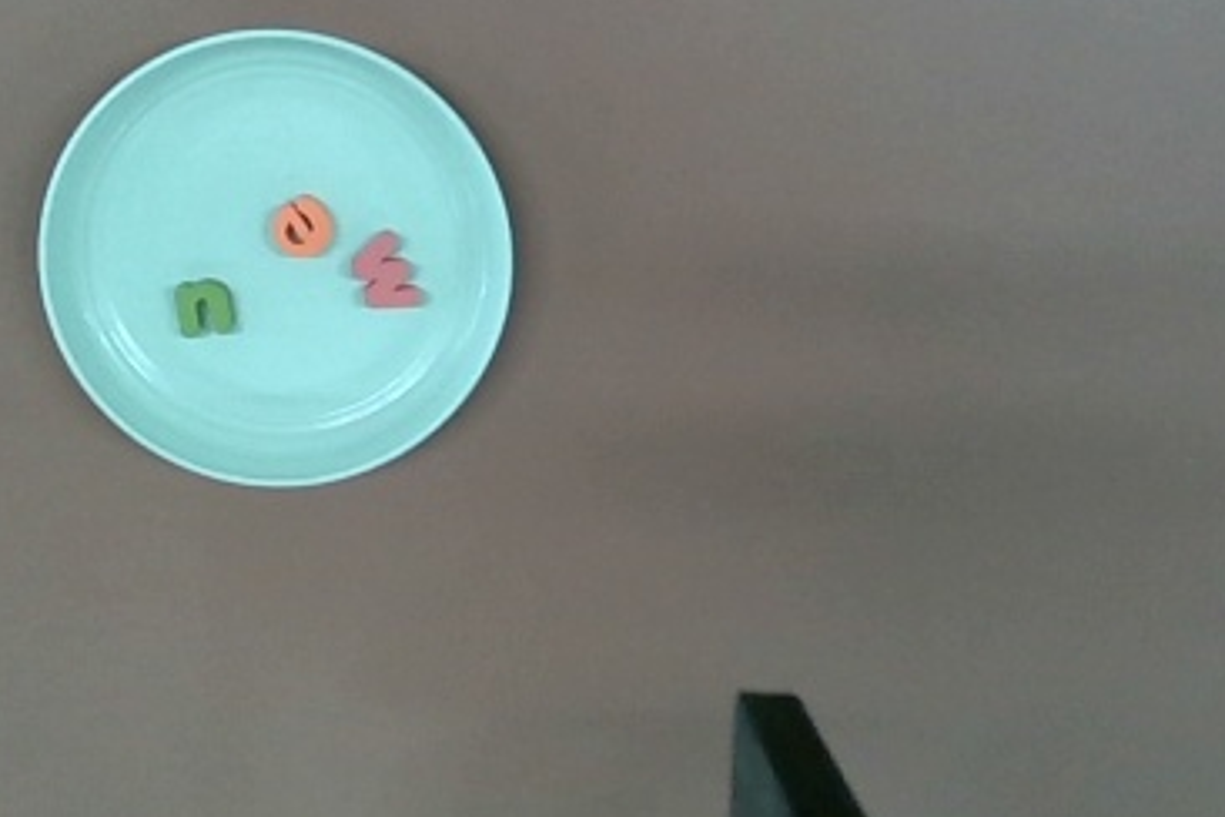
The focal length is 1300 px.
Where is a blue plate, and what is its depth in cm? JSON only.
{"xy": [235, 125], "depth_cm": 54.8}
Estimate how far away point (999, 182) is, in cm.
56.9
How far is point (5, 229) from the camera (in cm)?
56.4
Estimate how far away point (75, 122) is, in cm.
55.4
